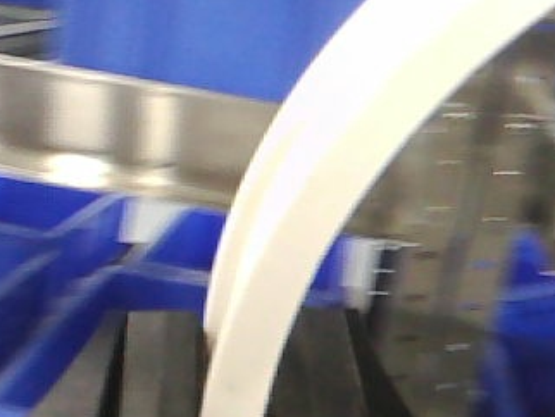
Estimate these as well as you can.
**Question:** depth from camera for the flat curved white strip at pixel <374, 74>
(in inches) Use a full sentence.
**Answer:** The distance between the lens and the flat curved white strip at pixel <374, 74> is 3.4 in.

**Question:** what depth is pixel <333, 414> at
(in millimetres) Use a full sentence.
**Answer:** The camera is separated from pixel <333, 414> by 91 mm.

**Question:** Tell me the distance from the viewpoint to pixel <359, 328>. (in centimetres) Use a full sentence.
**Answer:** The distance between the lens and pixel <359, 328> is 11.1 cm.

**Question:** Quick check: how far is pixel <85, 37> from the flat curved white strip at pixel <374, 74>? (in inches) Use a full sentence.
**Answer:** The vector from pixel <85, 37> to the flat curved white strip at pixel <374, 74> has a length of 28.6 in.

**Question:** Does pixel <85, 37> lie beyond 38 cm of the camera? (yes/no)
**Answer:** Yes.

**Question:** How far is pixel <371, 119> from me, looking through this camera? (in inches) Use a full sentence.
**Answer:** The distance from the camera to pixel <371, 119> is 3.3 in.

